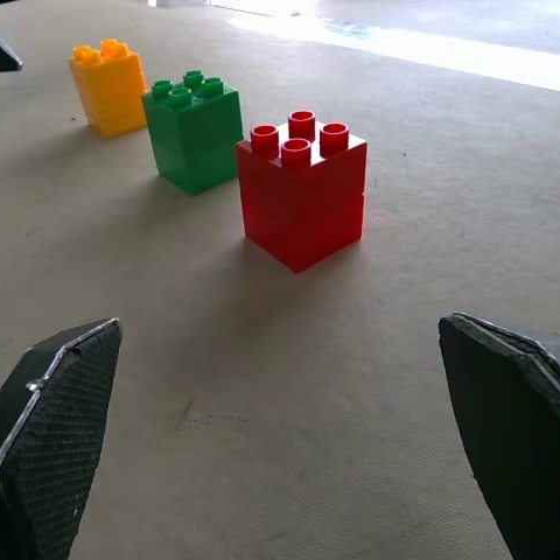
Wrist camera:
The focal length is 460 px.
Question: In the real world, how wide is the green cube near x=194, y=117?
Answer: 42 mm

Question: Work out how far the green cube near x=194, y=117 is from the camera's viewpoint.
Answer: 191 mm

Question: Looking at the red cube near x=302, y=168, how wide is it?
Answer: 43 mm

